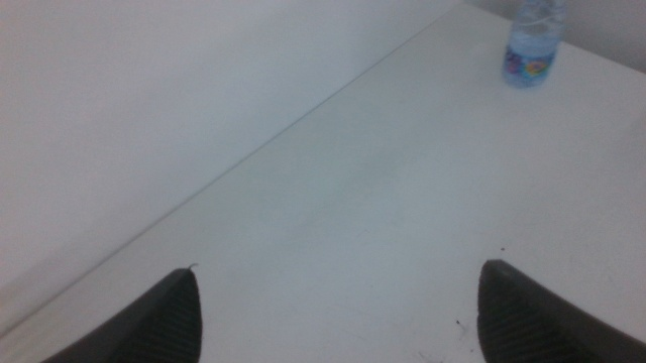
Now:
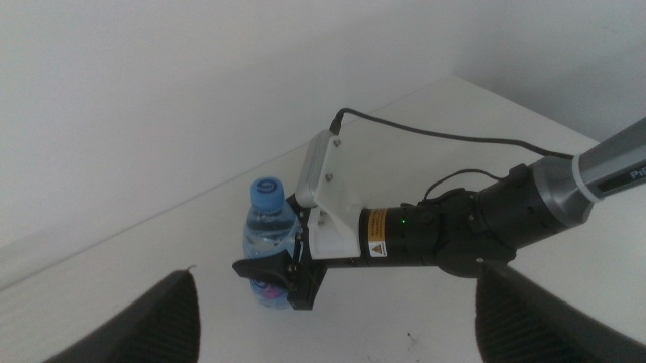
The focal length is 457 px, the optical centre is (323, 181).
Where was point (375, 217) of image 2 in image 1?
moved
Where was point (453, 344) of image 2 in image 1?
hidden
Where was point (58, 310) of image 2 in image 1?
hidden
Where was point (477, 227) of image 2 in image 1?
moved
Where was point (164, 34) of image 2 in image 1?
[151, 25]
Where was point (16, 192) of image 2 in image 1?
[21, 225]
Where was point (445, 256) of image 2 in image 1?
moved
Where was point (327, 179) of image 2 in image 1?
moved
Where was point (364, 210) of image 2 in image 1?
moved
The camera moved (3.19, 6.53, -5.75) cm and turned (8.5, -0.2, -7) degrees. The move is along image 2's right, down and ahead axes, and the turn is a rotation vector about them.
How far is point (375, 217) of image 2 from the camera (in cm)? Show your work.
Same point in image 1: it moved, so can't triangulate
Depth ≈ 41.4 cm
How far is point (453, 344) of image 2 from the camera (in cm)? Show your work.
Same point in image 1: hidden, so can't triangulate
Depth ≈ 48.2 cm
